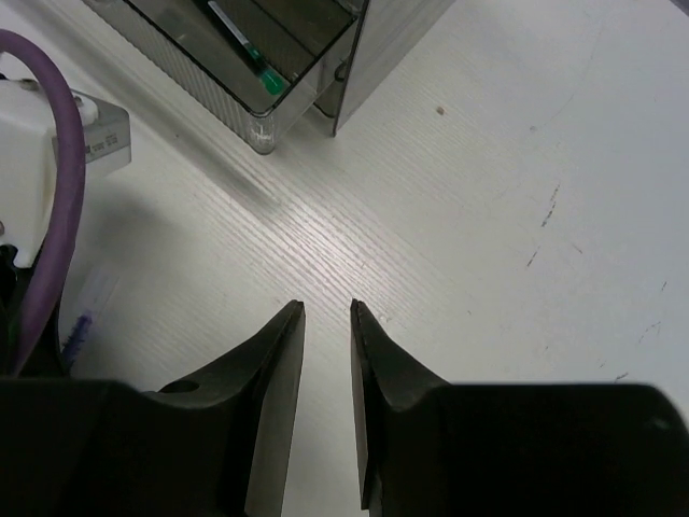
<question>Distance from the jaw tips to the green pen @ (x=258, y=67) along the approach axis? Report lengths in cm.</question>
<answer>21.1 centimetres.</answer>
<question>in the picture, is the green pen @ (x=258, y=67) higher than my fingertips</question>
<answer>Yes.</answer>
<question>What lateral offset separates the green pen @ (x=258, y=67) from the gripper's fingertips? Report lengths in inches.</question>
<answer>2.2 inches left.</answer>
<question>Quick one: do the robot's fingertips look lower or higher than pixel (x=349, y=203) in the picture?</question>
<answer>Lower.</answer>
